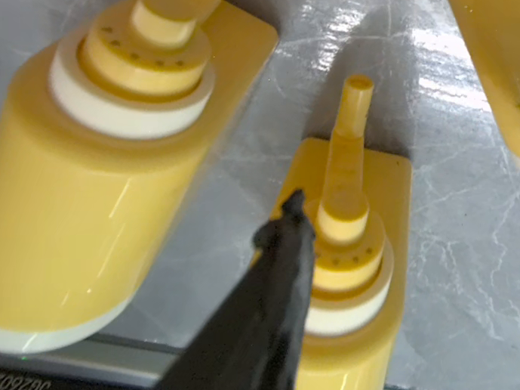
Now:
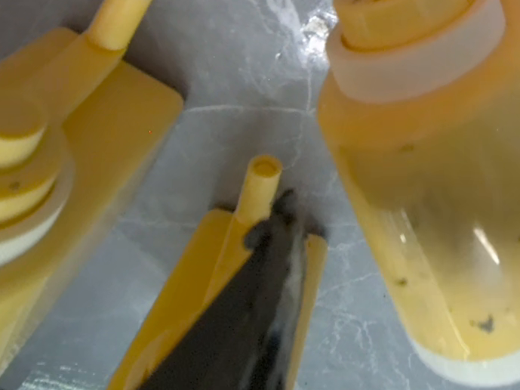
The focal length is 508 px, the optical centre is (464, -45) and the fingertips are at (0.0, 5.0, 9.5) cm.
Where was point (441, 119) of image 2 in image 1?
out of view
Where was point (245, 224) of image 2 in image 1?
[346, 136]
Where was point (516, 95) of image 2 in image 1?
out of view
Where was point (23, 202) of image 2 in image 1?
[186, 80]
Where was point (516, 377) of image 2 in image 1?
out of view
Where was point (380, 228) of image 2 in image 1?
[499, 57]
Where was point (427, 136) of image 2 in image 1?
out of view
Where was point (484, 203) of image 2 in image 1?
out of view
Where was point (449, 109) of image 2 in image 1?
out of view
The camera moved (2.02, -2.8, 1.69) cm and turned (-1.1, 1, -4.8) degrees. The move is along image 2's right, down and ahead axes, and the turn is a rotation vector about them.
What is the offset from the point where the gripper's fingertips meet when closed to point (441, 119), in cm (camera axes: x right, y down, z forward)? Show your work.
Match in image 1: out of view, so can't triangulate
Estimated depth ≈ 8.2 cm
Right of the camera ≈ -0.4 cm
Down from the camera ≈ 2.5 cm
Offset = (right, down, depth) − fingertips = (-0.4, 2.5, 8.2) − (0.0, 5.0, 9.5) = (-0.4, -2.5, -1.3) cm
Would the fingertips close on that exact spot? no
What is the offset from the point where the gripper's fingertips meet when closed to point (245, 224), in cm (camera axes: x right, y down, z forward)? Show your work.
Match in image 1: (346, 136)
Lens distortion: small
Without the rotation = (346, 136) rotated by (1.1, -1, 4.8) degrees = (323, 115)
Disparity in y = 115 − 224 = -109 px
Pixels from centre = 115 − (-45) = 160 px
Depth = (focal length × move down − pixels from centre × move ahead) / disparity = (508 × (-2.8) − 160 × 1.69) / (-109) = (-1422.4 − 270.4) / (-109) = -1692.8 / (-109) = 15.5 cm
Right of the camera ≈ -6.7 cm
Down from the camera ≈ 7.7 cm
Offset = (right, down, depth) − fingertips = (-6.7, 7.7, 15.5) − (0.0, 5.0, 9.5) = (-6.7, 2.7, 6.0) cm
Would the fingertips close on that exact spot? no
